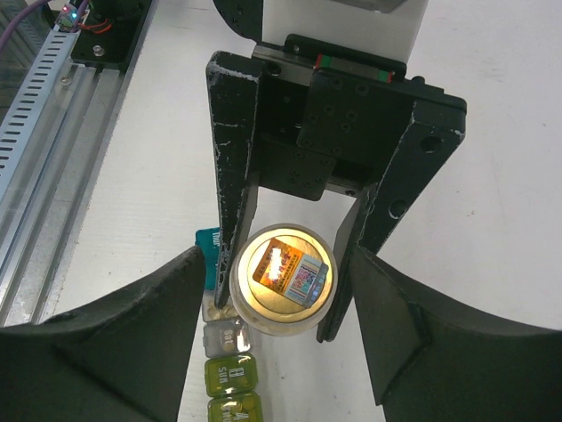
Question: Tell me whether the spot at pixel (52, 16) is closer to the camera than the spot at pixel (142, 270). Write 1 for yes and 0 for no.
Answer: 0

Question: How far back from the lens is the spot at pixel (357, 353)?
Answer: 31.2 centimetres

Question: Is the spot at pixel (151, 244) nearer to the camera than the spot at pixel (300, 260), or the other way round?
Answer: The spot at pixel (300, 260)

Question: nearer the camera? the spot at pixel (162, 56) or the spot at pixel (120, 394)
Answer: The spot at pixel (120, 394)

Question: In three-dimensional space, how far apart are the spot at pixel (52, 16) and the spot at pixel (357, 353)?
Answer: 58.5 centimetres

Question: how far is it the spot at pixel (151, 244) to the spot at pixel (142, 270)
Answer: 2.7 centimetres

